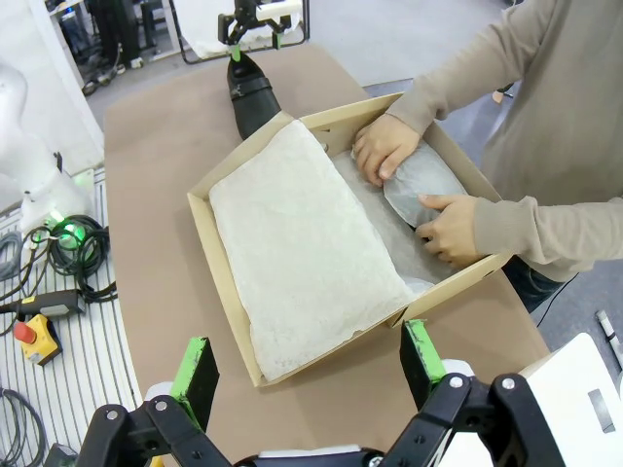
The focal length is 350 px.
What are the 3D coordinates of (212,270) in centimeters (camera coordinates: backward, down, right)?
(-48.5, 4.3, -14.1)

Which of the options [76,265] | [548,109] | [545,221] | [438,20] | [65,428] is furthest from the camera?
[438,20]

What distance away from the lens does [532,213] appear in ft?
1.230

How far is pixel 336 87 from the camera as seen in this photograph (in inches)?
30.10

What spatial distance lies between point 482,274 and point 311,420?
1.022 feet

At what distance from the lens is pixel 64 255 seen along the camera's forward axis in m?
0.649

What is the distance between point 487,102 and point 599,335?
1.728 m

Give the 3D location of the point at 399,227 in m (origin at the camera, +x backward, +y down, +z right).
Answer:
(-0.570, -0.022, 0.144)

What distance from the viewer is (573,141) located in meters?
0.411

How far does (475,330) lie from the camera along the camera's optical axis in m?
0.480

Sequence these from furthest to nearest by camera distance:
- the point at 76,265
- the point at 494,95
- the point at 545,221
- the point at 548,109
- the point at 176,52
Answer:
the point at 176,52, the point at 494,95, the point at 76,265, the point at 548,109, the point at 545,221

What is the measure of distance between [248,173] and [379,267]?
0.886 ft

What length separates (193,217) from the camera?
588 mm

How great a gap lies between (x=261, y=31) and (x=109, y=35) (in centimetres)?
122.2

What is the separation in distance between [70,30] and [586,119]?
3.457m

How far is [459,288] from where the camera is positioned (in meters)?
0.474

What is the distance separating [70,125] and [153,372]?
66.84 inches

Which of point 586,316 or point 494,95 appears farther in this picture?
point 494,95

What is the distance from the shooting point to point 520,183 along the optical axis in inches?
22.10

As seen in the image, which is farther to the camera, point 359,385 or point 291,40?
point 291,40

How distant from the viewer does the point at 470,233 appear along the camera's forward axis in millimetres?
428

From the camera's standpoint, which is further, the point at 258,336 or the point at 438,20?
the point at 438,20

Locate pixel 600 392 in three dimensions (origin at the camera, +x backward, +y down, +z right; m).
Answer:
(-0.311, 0.195, 0.369)
